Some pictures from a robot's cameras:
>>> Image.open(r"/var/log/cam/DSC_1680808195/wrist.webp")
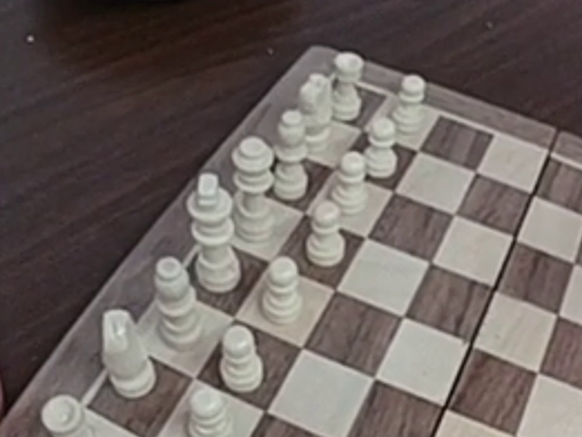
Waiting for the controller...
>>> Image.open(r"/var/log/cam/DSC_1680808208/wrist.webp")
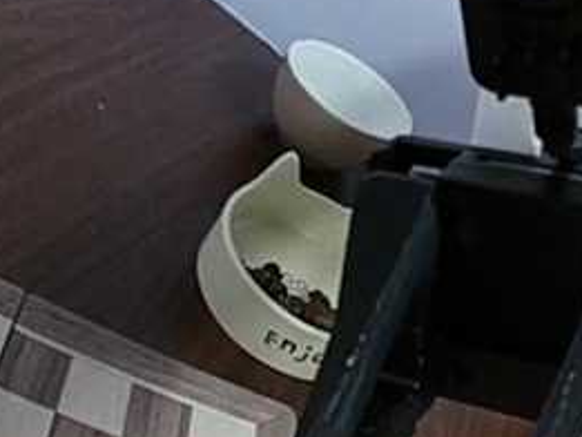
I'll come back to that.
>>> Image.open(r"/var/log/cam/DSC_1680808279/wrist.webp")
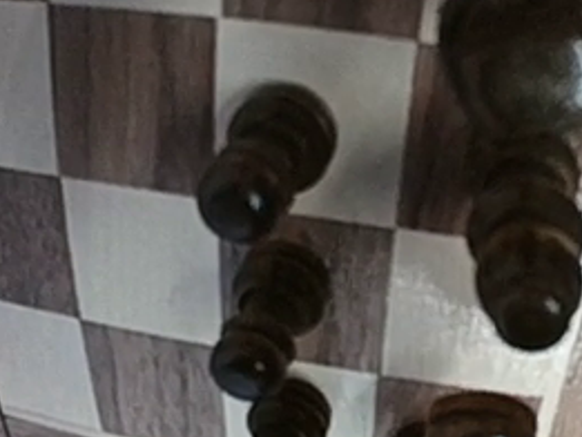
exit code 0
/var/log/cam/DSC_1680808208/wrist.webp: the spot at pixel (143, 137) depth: 51 cm
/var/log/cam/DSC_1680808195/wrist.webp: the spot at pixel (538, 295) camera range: 30 cm
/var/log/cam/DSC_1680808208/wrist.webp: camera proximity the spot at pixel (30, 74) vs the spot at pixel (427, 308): the spot at pixel (427, 308)
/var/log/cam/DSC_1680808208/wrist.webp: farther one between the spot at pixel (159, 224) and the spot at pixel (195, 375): the spot at pixel (159, 224)
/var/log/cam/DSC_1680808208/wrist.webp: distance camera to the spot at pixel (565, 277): 17 cm
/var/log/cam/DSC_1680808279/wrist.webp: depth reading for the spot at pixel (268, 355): 11 cm
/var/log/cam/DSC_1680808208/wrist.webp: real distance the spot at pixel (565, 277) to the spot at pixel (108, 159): 35 cm
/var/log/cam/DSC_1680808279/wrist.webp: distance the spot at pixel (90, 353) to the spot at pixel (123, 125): 5 cm
